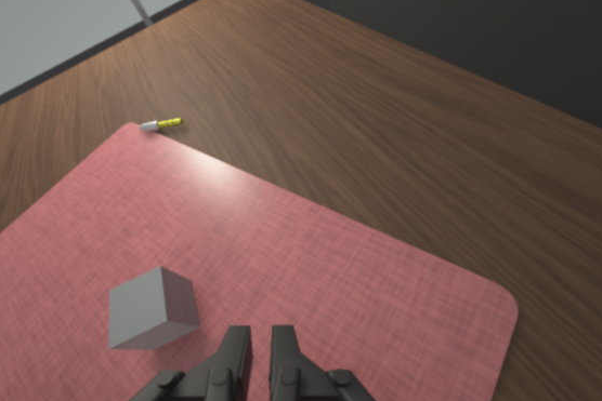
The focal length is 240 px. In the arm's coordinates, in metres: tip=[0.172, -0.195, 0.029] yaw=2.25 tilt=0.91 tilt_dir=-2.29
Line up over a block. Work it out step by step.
Block: pixel (152, 310)
Going straight down, the gripper lands at: (292, 346)
Gap right in the image: about -0.072 m
Gap up in the image: about 0.018 m
Image right, in the arm's axes = (cos(yaw), sin(yaw)) = (cos(2.25), sin(2.25)) = (-0.628, 0.778)
Image up, in the arm's axes = (-sin(yaw), cos(yaw)) = (-0.778, -0.628)
Move = gap right * image right + gap up * image up = -0.072 * (-0.628, 0.778) + 0.018 * (-0.778, -0.628) = (0.031, -0.067) m
Target = tip + move = (0.172, -0.195) + (0.031, -0.067) = (0.203, -0.262) m
Length of the move = sqrt(0.031^2 + (-0.067)^2) = 0.074 m
Lined up before the move (within 0.02 m)? 0.074 >= 0.02, so no
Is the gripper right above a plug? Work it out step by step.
Plug: pixel (159, 125)
Going straight down, the gripper lands at: (292, 346)
Gap right in the image: about -0.147 m
Gap up in the image: about 0.227 m
Image right, in the arm's axes = (cos(yaw), sin(yaw)) = (cos(2.25), sin(2.25)) = (-0.628, 0.778)
Image up, in the arm's axes = (-sin(yaw), cos(yaw)) = (-0.778, -0.628)
Move = gap right * image right + gap up * image up = -0.147 * (-0.628, 0.778) + 0.227 * (-0.778, -0.628) = (-0.084, -0.257) m
Target = tip + move = (0.172, -0.195) + (-0.084, -0.257) = (0.088, -0.452) m
Length of the move = sqrt((-0.084)^2 + (-0.257)^2) = 0.270 m
Lined up (within 0.02 m)? 0.270 >= 0.02, so no
